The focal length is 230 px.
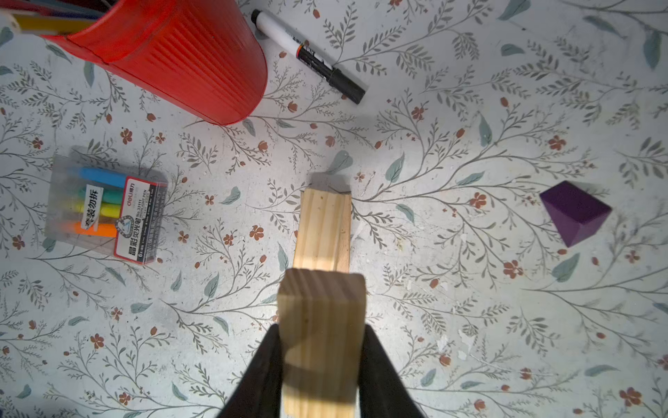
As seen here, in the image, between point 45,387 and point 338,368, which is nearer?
point 338,368

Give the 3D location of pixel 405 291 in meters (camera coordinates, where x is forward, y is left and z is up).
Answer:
(0.258, -0.092, -0.090)

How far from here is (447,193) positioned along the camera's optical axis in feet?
0.818

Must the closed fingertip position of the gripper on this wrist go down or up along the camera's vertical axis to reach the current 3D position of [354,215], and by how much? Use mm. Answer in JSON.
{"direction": "up", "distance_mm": 38}

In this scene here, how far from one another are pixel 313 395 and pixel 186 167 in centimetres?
27.4

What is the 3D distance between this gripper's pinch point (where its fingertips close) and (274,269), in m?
0.189

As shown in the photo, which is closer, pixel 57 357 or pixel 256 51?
pixel 256 51

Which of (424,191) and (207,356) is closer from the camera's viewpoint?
(424,191)

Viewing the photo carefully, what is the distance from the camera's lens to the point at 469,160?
24.6cm

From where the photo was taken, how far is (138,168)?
0.946 feet

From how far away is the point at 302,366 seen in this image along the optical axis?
0.272 ft

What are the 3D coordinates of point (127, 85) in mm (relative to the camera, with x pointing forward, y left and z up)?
(286, 237, 135)

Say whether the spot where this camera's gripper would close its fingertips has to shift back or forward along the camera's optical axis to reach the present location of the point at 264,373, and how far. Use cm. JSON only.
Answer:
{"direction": "back", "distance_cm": 2.8}

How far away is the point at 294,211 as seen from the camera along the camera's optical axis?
0.881 feet

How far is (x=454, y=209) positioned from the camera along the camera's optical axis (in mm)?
249

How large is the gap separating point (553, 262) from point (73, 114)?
579 mm

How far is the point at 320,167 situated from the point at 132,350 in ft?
1.064

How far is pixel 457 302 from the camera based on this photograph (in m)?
0.252

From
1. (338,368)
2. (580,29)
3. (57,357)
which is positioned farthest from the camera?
(57,357)

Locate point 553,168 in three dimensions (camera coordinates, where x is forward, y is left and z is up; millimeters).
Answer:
(237, -235, 34)

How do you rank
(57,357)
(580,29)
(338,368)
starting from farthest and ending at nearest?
(57,357) → (580,29) → (338,368)

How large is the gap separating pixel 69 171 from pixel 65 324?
0.193m

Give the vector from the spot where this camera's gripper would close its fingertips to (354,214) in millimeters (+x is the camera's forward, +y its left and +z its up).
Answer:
(167, -37, 40)

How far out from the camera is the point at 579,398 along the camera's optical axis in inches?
9.51

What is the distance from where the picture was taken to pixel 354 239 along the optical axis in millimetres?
262

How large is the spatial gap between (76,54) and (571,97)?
1.333ft
